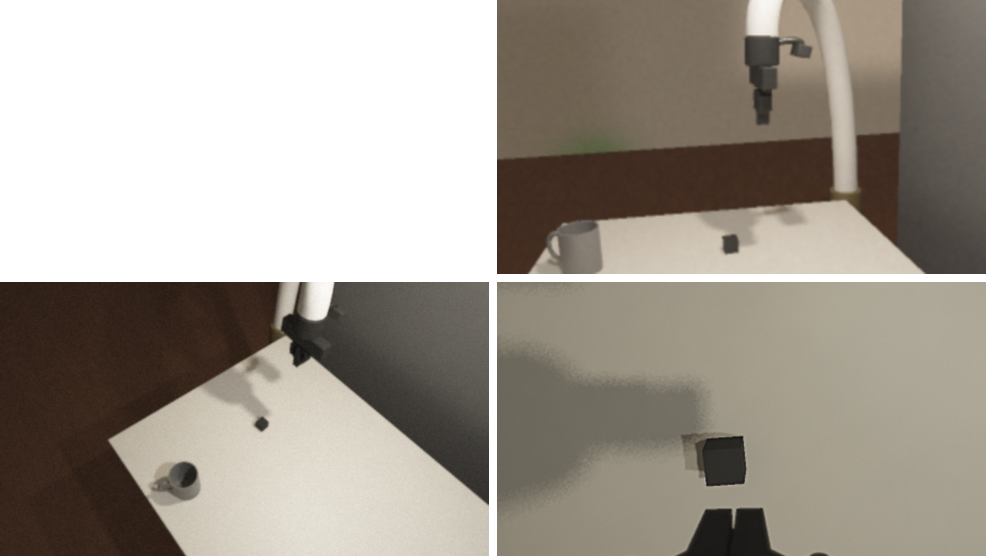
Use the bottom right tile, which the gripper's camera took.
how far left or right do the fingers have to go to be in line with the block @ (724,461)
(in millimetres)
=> Left: 25 millimetres.
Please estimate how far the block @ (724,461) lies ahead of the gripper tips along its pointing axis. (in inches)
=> About 9.9 inches.
